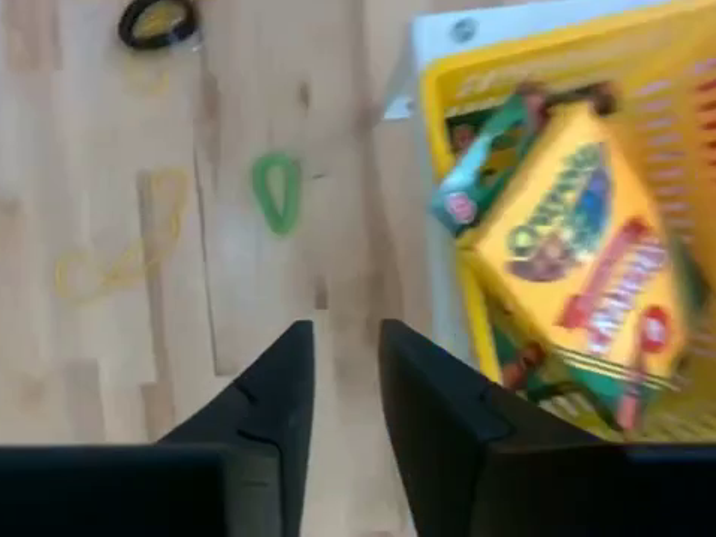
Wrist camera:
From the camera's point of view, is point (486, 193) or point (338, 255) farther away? Point (338, 255).
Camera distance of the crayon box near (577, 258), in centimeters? 19.0 centimetres.
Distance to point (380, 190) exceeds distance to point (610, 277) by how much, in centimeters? 16.1 centimetres.
